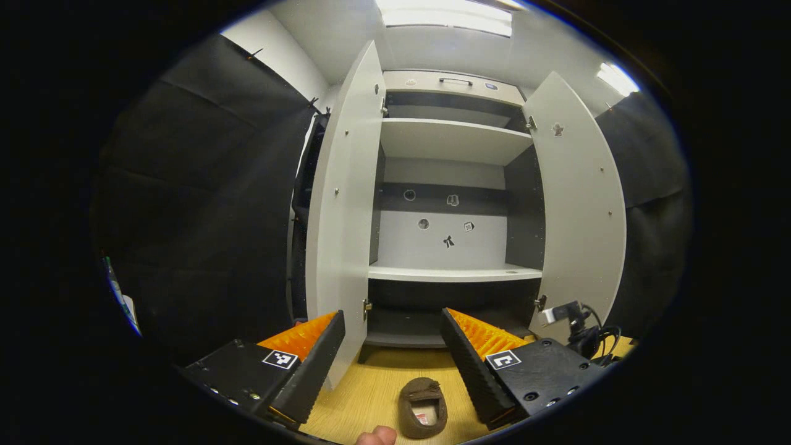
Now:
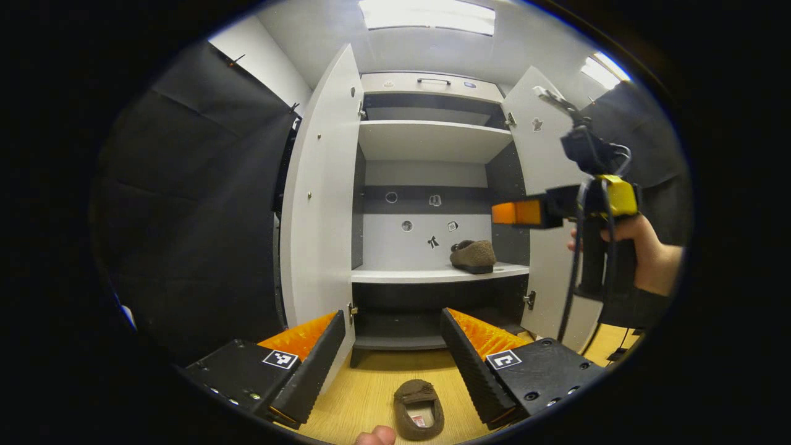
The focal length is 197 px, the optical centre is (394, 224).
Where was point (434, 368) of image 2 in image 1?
[440, 367]
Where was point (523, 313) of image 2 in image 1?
[532, 317]
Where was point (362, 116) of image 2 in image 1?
[384, 113]
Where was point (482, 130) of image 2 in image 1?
[503, 133]
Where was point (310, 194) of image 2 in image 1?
[337, 189]
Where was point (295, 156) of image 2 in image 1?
[324, 151]
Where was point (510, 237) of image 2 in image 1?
[525, 240]
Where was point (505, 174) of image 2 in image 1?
[523, 177]
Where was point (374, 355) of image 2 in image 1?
[382, 351]
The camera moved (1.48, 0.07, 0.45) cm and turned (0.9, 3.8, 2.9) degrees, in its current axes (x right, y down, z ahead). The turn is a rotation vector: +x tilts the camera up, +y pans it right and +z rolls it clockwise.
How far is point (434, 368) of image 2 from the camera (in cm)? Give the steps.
In image 1: (440, 367)
Lens distortion: too large to triangulate
Estimated depth ≈ 37.5 cm
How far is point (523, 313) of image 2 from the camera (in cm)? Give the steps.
In image 1: (532, 317)
Lens distortion: too large to triangulate
Estimated depth ≈ 39.3 cm
